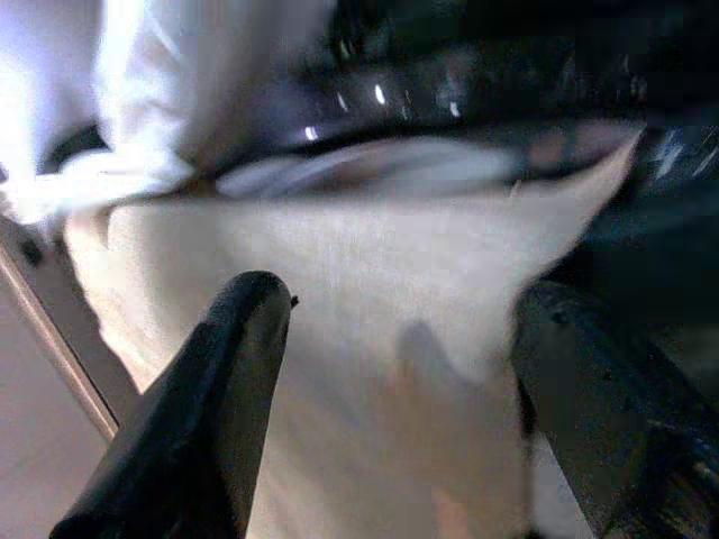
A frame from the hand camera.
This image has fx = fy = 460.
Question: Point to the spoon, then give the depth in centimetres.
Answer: not in frame

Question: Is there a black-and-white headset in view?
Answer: no

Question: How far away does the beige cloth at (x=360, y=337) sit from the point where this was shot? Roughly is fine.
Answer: 13 centimetres

